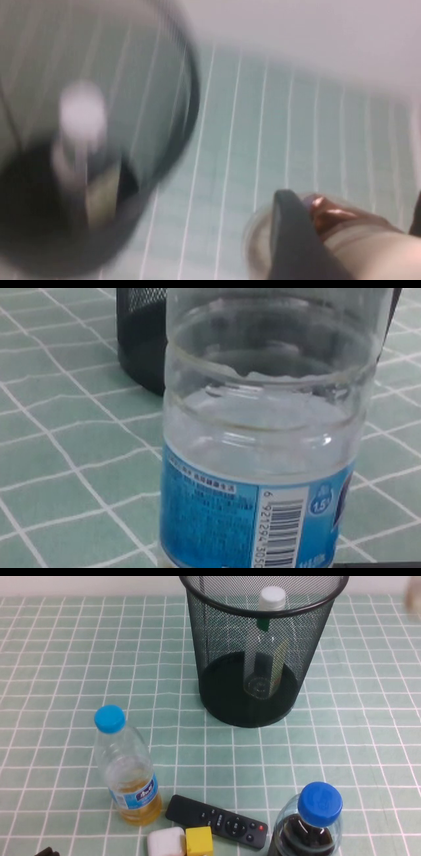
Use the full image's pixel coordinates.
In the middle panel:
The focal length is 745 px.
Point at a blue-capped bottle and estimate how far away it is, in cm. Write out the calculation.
Pixel: (261, 463)
Opposite edges: (163, 455), (353, 462)
Span in the image = sqrt((353 - 163)^2 + (462 - 455)^2) = 190 px
Physical span ≈ 5.8 cm
Distance = focal length * physical span / span in the image = 745 * 5.8 / 190 = 22.7 cm
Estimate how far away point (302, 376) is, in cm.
20.7
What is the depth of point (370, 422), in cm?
46.4
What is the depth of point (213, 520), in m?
0.231
